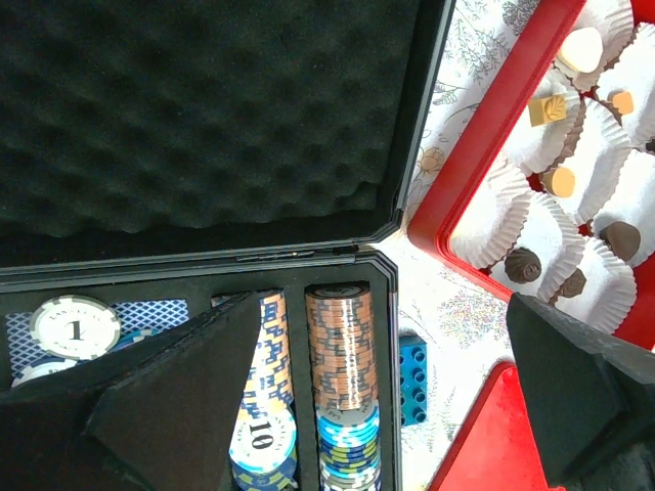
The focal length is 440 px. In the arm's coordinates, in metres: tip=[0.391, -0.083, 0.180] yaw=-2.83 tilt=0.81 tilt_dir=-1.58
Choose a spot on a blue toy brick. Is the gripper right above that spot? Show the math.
Blue toy brick: at (415, 350)
Spot straight below the gripper: (325, 260)
Gap right in the image ≈ 0.070 m
Gap up in the image ≈ -0.073 m
Image right, in the arm's axes = (cos(yaw), sin(yaw)) = (cos(-2.83), sin(-2.83)) = (-0.952, -0.307)
Image up, in the arm's axes = (-sin(yaw), cos(yaw)) = (0.307, -0.952)
Move = gap right · image right + gap up · image up = 0.070 · (-0.952, -0.307) + (-0.073) · (0.307, -0.952) = (-0.089, 0.048) m
Goal = tip + move = (0.391, -0.083) + (-0.089, 0.048) = (0.302, -0.035) m
Length of the move = √((-0.089)² + 0.048²) = 0.101 m
Lined up (within 0.02 m)? 0.101 ≥ 0.02, so no
